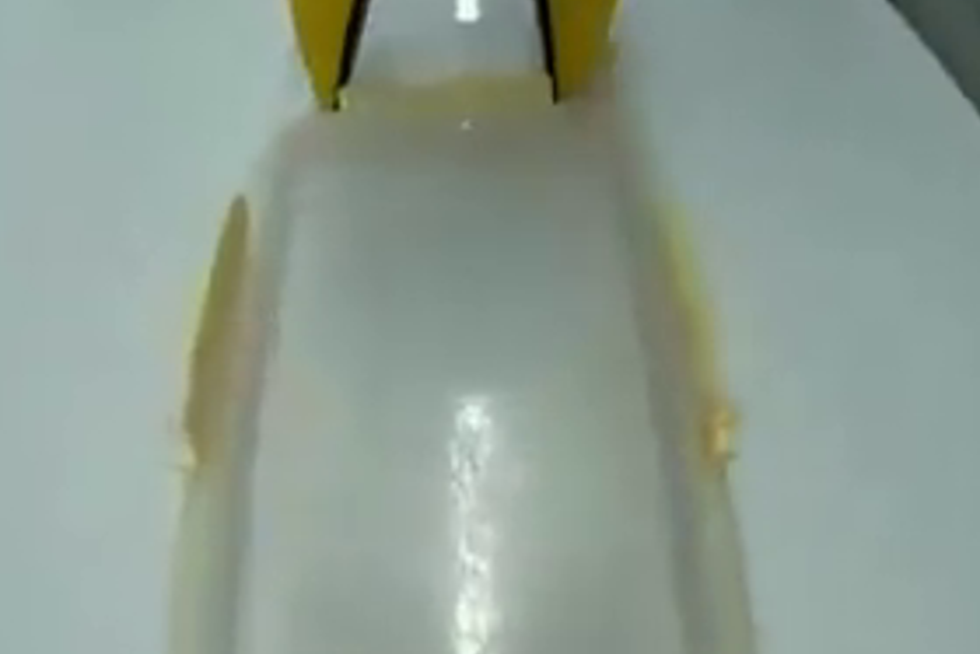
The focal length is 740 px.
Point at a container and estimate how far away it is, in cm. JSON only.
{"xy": [460, 529], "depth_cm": 15.0}
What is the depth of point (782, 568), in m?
0.15
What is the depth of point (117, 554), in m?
0.15
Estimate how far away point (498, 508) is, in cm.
15.2
